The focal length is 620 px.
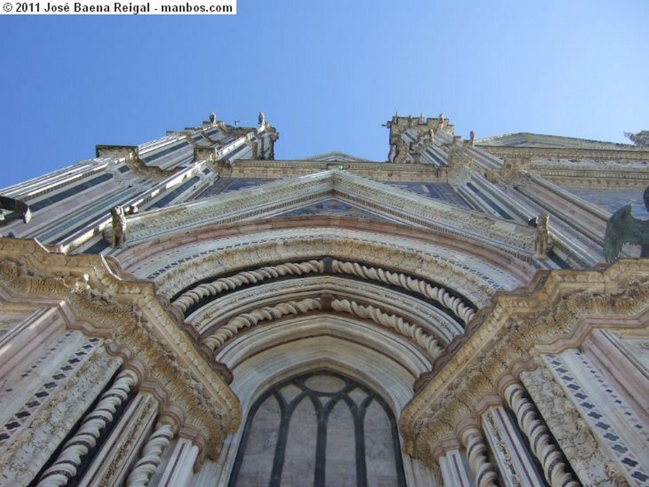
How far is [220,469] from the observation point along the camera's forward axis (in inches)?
253

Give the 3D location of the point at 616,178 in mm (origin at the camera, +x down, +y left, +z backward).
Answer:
(-1625, -7351, -15484)

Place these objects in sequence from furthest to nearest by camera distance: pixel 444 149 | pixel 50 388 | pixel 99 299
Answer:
pixel 444 149
pixel 99 299
pixel 50 388

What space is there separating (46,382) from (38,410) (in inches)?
12.4

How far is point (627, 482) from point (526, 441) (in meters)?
1.24

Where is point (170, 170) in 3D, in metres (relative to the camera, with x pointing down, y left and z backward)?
(-1.62, 3.42, -13.67)

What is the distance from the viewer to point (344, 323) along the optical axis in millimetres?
8672

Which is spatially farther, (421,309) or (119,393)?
(421,309)

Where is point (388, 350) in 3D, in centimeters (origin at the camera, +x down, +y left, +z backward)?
(140, -83, -805)

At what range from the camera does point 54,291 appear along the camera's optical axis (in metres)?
5.57

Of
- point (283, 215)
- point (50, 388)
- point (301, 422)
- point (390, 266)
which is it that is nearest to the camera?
point (50, 388)

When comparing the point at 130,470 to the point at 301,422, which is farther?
the point at 301,422

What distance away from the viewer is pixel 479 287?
7.46 metres

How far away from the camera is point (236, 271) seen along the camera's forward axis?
28.6 ft

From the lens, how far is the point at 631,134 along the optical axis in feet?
95.1

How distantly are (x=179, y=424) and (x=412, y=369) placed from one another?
2957 mm

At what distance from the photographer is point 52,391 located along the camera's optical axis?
4.69 metres

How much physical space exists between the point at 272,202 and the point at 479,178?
198 inches

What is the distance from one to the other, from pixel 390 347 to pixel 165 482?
3589 millimetres

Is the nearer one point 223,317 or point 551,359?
point 551,359

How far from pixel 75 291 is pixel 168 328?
98 cm

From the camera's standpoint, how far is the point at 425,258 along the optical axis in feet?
28.4

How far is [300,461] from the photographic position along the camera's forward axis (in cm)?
675
